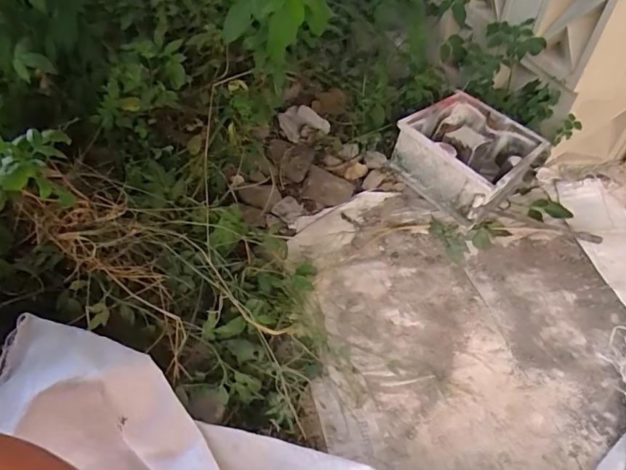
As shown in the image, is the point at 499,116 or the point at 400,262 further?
the point at 499,116

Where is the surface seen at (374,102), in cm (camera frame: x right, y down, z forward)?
(13.7, -29.5, 97.7)

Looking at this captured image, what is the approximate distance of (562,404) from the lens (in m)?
0.629

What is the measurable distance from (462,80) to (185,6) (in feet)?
2.265

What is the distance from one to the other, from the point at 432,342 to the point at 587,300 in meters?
0.306

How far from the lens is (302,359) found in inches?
25.01

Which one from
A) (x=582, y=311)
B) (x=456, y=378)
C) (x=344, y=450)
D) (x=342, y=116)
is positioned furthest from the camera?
(x=342, y=116)

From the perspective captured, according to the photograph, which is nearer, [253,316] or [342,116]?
[253,316]

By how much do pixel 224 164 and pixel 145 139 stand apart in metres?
0.141

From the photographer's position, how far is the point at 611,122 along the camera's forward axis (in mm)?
970

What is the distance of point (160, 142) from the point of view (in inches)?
29.14

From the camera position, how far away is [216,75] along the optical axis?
0.787 metres

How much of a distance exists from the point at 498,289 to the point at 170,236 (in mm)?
558

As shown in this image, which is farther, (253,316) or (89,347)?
(253,316)

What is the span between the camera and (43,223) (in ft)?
1.939

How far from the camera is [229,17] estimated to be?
57.8 cm

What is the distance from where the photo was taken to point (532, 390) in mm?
645

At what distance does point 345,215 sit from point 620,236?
1.803 feet

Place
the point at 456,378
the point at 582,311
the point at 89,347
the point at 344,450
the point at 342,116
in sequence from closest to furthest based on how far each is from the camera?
the point at 89,347, the point at 344,450, the point at 456,378, the point at 582,311, the point at 342,116

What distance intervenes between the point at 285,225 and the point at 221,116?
223 mm

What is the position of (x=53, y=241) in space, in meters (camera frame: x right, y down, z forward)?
(-0.343, 0.009, 0.582)

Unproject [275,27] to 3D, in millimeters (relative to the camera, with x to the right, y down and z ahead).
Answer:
(-46, -251, 531)

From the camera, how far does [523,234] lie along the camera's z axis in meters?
0.872
